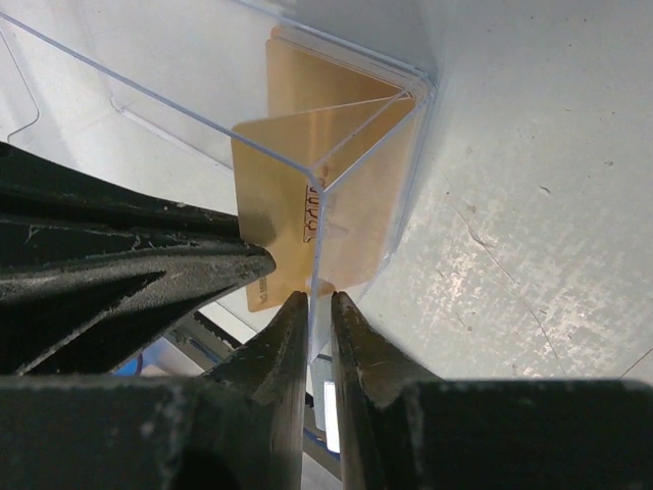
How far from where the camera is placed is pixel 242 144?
0.116 meters

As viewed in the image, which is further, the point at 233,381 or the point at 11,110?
the point at 11,110

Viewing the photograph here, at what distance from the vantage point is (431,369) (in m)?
0.231

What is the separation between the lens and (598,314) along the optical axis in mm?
149

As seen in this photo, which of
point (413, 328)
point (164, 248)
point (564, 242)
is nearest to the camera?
point (164, 248)

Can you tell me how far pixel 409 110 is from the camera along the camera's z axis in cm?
14.0

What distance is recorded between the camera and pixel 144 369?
691 mm

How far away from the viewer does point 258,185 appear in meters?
0.125

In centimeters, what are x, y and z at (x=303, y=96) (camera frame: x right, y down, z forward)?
(-0.9, -5.6, 16.6)

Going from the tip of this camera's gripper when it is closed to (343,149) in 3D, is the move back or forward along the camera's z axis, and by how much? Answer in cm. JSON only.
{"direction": "back", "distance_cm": 2.1}

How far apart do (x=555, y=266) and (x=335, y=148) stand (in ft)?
0.280

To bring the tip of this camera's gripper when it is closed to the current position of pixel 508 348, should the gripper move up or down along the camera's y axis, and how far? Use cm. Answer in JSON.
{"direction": "down", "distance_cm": 2.6}

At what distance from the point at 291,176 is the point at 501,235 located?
0.078 meters

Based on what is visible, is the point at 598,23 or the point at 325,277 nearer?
the point at 598,23

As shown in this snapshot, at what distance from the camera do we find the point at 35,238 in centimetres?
9.9

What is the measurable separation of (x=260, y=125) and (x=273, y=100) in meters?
0.067

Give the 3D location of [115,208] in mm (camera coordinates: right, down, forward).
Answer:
(-57, -10, 117)

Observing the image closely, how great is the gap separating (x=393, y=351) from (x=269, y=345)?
26 millimetres

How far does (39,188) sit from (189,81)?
0.116m

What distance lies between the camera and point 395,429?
0.137ft

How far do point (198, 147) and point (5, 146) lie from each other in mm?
130

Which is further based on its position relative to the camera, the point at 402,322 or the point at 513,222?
the point at 402,322

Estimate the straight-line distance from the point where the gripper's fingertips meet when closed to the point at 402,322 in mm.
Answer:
85

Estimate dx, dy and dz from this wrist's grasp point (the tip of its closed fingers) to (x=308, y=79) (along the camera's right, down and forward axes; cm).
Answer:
(-0.4, -7.8, 1.0)

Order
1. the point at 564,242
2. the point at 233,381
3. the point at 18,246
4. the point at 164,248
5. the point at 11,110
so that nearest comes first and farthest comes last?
the point at 233,381 < the point at 18,246 < the point at 164,248 < the point at 564,242 < the point at 11,110

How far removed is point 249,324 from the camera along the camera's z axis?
0.349 m

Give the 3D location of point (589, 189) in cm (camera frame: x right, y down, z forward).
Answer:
(7.5, -1.6, 12.5)
